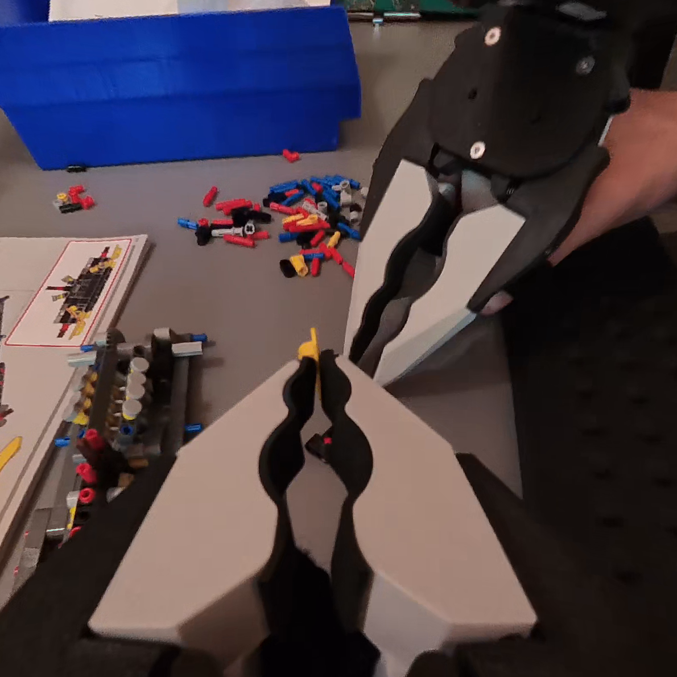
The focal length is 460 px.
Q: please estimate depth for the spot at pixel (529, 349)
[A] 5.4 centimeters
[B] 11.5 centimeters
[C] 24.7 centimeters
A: C
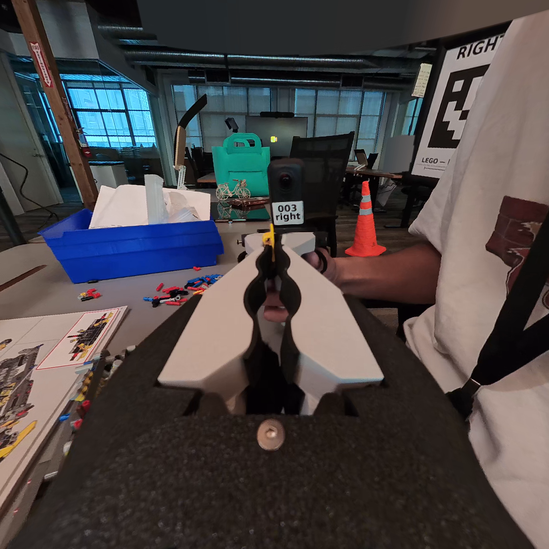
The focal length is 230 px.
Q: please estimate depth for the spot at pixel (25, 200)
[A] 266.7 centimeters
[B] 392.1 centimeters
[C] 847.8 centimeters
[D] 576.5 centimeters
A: B
